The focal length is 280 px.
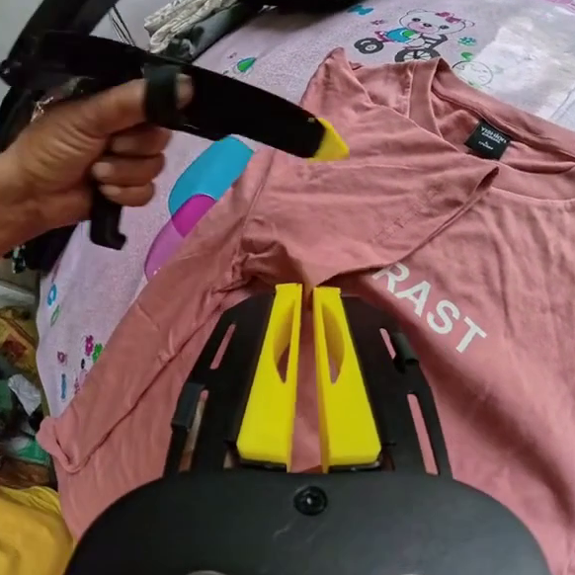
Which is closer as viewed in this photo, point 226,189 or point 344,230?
point 344,230

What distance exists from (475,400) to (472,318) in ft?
0.15

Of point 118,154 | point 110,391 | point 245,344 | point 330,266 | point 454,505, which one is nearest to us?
point 454,505

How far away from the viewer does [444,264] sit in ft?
0.48

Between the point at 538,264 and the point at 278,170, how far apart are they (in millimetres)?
212

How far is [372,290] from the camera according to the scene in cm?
16.0

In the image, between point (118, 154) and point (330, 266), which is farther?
point (330, 266)

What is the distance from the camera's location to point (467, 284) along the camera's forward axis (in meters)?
0.14

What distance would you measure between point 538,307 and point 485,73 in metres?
0.23

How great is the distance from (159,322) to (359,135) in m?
0.25

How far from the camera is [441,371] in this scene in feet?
0.43

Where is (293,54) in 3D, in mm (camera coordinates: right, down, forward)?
(4, -329, 312)

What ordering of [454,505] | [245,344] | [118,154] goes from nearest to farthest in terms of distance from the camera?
[454,505], [245,344], [118,154]

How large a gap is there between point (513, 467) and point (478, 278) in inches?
4.33

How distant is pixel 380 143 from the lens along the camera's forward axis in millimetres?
199

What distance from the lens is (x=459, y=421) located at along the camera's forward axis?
12.0 centimetres

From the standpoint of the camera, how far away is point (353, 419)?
65 millimetres

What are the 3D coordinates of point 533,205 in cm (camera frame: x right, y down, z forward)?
(15.5, -5.2, 12.8)

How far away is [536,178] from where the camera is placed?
0.13m

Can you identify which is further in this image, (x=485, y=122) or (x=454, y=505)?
(x=485, y=122)

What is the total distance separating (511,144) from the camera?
14.3 centimetres

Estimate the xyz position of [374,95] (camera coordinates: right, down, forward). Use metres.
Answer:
(0.082, -0.186, 0.222)

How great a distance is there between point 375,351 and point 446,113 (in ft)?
0.70
